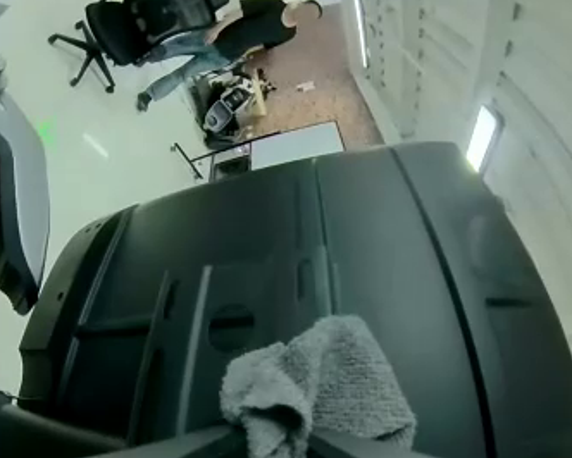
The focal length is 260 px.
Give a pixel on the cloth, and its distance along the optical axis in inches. (317,379), 3.6 in
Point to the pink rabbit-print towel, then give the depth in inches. This image doesn't seem to have a pink rabbit-print towel in it.
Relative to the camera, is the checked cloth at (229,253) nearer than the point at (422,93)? I don't see any checked cloth in this image.
